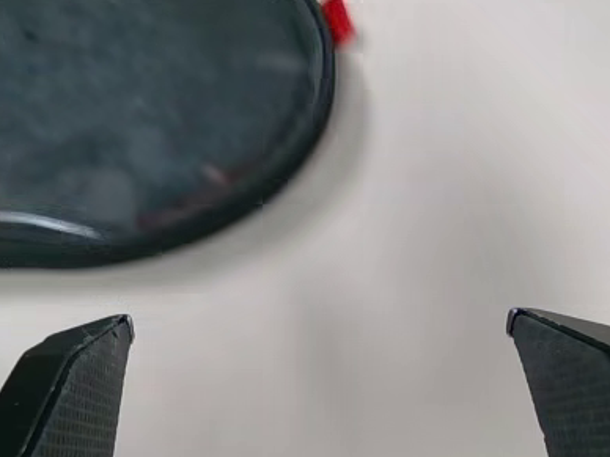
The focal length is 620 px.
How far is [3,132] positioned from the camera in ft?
0.694

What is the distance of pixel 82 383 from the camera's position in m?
0.076

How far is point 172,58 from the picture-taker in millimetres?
232

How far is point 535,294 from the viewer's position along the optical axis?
214 mm

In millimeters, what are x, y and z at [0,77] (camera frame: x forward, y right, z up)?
(220, -110, 55)

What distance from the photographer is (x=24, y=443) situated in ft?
0.198

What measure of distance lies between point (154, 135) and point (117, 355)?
0.137 m

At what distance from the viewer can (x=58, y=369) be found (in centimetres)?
7.2

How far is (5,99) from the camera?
217 millimetres

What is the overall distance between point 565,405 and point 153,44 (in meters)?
0.196

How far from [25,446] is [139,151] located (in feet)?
0.545

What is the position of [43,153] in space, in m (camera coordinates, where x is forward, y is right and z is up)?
(0.210, -0.090, 0.026)

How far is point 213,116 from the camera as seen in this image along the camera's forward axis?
22.5 centimetres

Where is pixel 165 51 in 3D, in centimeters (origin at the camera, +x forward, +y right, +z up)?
(23.3, -5.2, 6.6)

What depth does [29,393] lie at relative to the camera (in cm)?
6.7
